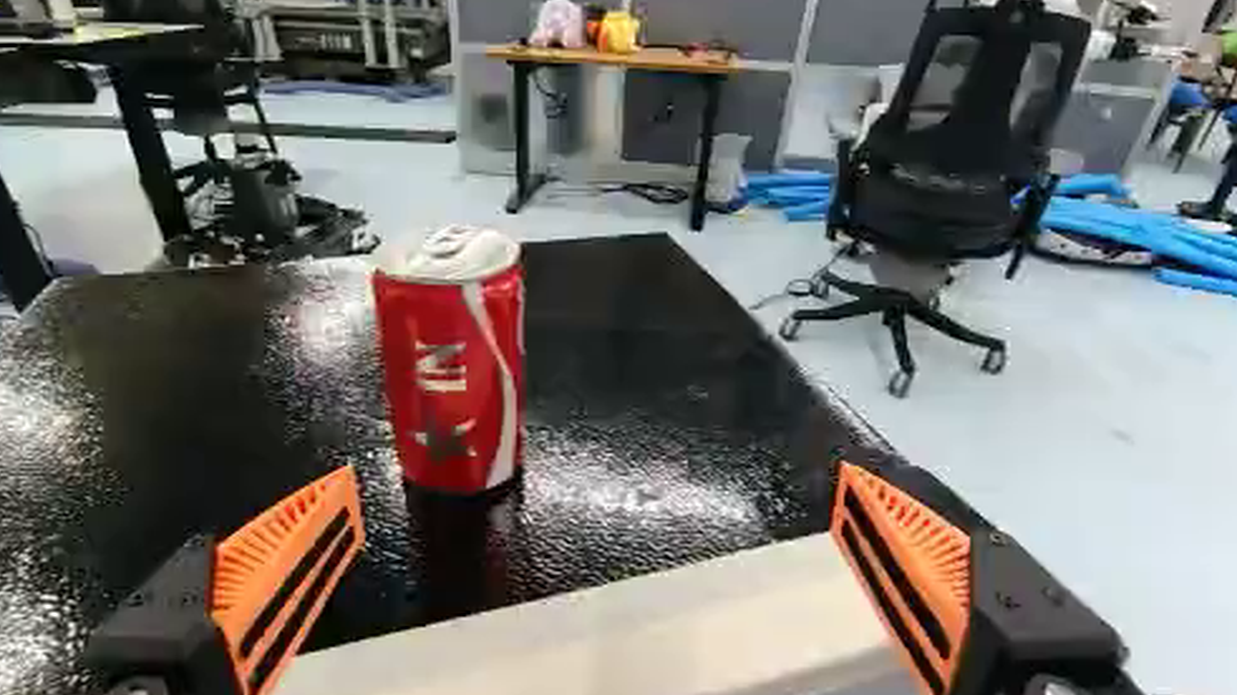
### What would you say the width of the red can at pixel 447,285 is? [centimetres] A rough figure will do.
Roughly 5 cm.

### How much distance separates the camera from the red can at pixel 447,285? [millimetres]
Roughly 213 mm.

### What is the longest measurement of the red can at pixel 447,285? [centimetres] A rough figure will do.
Roughly 11 cm.

